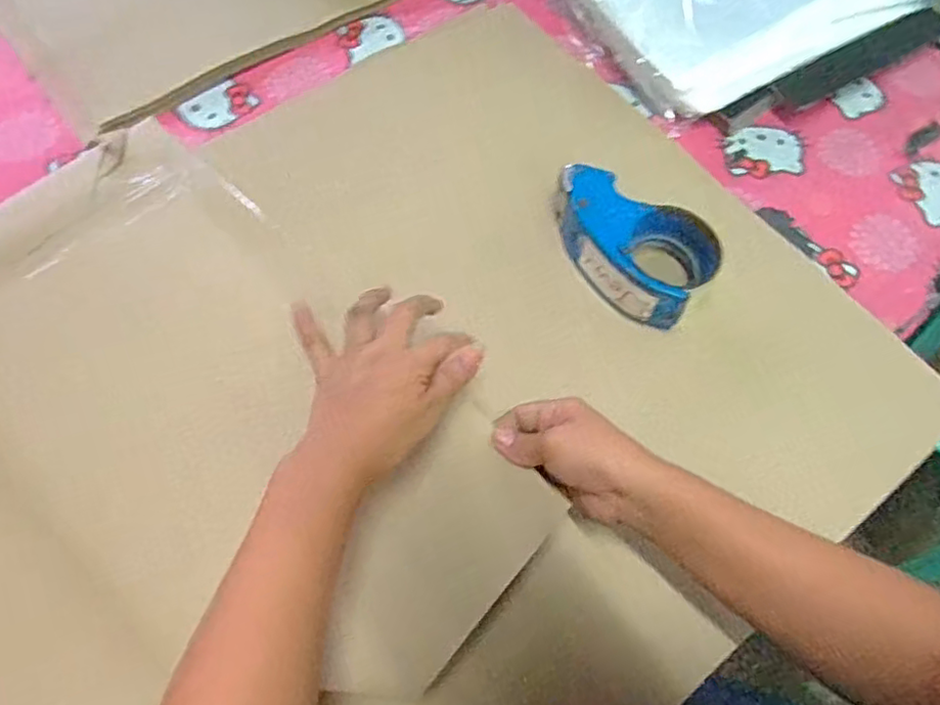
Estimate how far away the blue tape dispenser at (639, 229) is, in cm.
54.1
